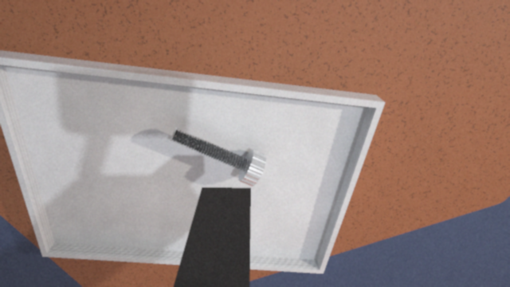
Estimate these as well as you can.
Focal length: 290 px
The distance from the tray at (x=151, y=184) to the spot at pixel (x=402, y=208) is 8.1 inches.
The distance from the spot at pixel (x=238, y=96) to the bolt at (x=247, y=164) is 1.8 inches.
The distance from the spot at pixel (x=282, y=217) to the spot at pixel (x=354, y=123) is 3.8 inches.
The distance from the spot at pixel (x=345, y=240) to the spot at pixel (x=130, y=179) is 7.5 inches.
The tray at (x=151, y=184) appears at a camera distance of 8.6 inches.
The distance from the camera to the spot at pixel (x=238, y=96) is 7.4 inches.
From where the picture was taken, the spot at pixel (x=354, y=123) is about 7.8 inches away.
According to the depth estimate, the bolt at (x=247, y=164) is 7.6 inches from the camera.
